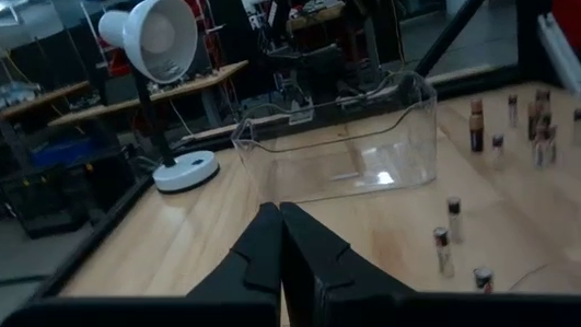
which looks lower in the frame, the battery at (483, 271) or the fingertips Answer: the battery at (483, 271)
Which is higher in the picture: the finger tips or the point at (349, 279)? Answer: the finger tips
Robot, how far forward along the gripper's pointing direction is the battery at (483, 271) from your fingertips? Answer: 100 millimetres
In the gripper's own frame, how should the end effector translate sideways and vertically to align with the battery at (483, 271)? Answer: 153 millimetres right / 97 millimetres down
